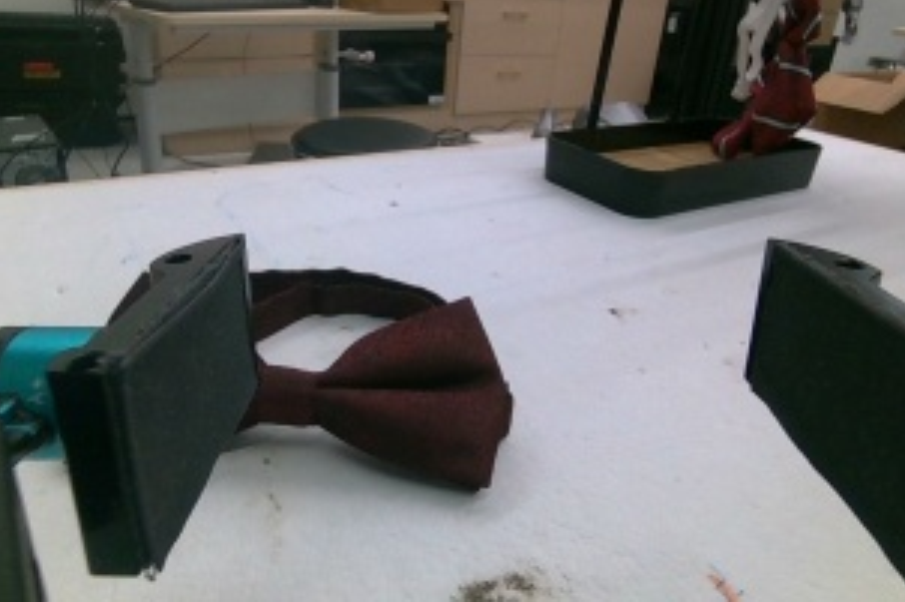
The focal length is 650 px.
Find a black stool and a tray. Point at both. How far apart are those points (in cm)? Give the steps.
Black stool: pixel (337, 136), depth ≈ 135.5 cm
Tray: pixel (687, 178), depth ≈ 39.5 cm
Gap across the image ≈ 40.5 cm
Depth gap = 135.5 − 39.5 = 96.0 cm
Straight-line distance = √(gap across the image² + depth gap²) = √(40.5² + 96.0²) = 104.2 cm
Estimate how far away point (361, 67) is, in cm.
275.8
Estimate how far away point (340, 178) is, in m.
0.423
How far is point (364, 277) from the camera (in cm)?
26.5
